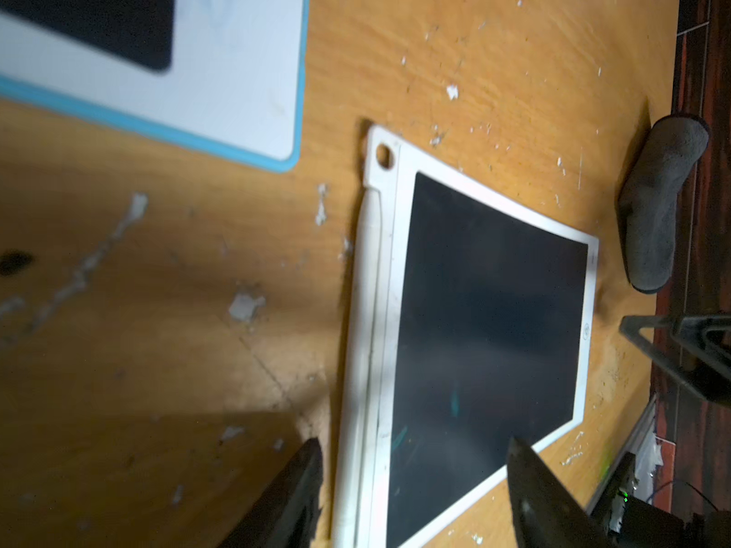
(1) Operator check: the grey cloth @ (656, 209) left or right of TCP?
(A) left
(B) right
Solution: B
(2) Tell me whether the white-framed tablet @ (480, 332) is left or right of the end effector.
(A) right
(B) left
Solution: A
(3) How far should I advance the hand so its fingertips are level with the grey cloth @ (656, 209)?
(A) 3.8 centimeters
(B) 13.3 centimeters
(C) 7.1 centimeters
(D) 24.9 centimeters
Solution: D
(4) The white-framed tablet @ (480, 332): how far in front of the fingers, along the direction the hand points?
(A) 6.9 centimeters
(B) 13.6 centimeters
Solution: A
